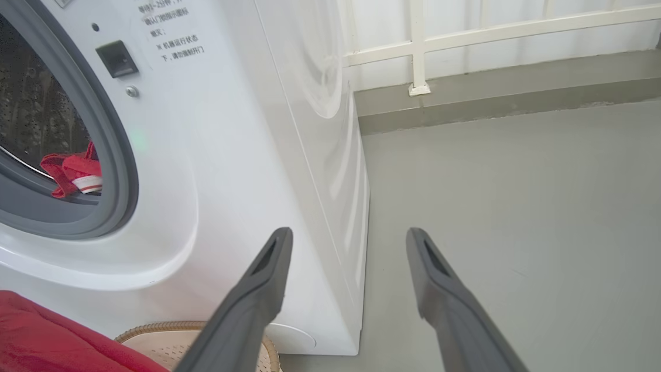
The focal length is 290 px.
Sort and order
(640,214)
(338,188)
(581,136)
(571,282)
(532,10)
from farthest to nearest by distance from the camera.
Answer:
1. (532,10)
2. (581,136)
3. (640,214)
4. (571,282)
5. (338,188)

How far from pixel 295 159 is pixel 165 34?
4.96 inches

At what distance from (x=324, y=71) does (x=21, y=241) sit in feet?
1.58

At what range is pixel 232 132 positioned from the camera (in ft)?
0.71

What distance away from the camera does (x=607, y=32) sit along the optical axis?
1.02 meters

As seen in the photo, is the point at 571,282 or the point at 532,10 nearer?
the point at 571,282

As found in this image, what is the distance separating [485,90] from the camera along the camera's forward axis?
1037 mm

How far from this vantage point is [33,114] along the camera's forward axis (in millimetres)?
544

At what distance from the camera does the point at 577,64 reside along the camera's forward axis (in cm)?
104.1

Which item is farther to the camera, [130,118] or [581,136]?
[581,136]

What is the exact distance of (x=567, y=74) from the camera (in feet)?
3.25

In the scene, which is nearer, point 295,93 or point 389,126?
point 295,93

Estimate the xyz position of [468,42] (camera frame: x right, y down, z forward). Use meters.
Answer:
(0.496, -0.517, 1.055)

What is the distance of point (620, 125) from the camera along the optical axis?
2.660ft

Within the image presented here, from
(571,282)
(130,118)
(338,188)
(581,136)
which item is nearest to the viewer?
(130,118)

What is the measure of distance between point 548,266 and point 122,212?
68.8 cm

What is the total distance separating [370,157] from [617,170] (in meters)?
0.66

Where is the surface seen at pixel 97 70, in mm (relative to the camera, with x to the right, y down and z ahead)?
(-177, -88, 225)

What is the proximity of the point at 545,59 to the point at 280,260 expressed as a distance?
1444mm

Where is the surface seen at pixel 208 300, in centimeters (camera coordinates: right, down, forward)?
(-16.5, 15.4, 37.6)

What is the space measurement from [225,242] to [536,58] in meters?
1.36

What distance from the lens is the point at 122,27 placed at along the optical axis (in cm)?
20.3

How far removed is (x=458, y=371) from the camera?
0.196 ft
